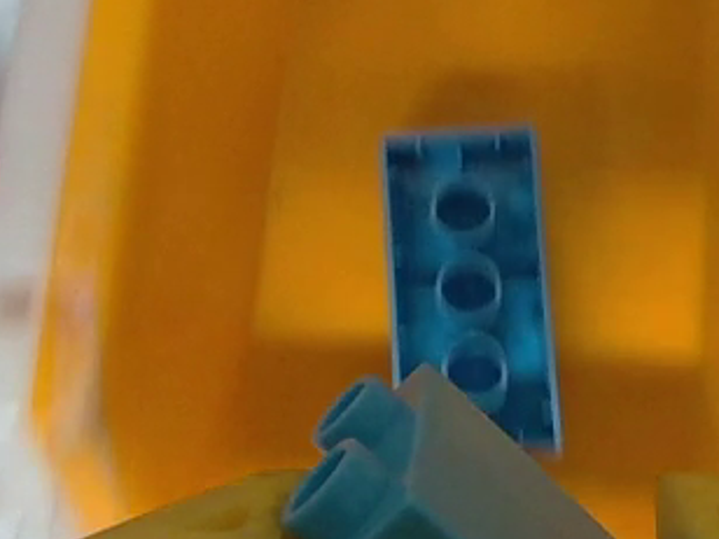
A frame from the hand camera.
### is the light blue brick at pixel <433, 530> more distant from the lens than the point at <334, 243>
No.

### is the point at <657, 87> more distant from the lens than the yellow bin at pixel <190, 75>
Yes.

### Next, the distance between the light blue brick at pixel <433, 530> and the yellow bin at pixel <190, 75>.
10.4 centimeters.

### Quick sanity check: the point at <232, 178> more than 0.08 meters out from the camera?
Yes.

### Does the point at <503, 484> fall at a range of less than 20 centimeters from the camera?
Yes.

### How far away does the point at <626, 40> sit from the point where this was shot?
20.1 centimeters.

